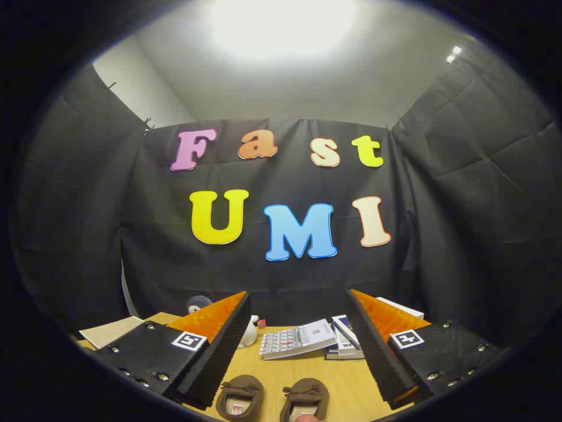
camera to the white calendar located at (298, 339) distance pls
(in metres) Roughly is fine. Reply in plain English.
Along the camera's viewing axis, the white calendar located at (298, 339) is 0.45 metres out.
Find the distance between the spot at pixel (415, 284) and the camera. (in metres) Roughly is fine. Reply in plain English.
In camera coordinates, the spot at pixel (415, 284) has a depth of 0.67 metres.
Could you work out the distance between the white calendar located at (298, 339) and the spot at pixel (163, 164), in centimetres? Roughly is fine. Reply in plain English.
The real-world distance between the white calendar located at (298, 339) and the spot at pixel (163, 164) is approximately 109 centimetres.
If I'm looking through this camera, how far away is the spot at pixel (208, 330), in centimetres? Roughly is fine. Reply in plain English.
The spot at pixel (208, 330) sits 8 centimetres from the camera.
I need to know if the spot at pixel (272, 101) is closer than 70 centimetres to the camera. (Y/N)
N
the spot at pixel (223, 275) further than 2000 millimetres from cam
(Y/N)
N
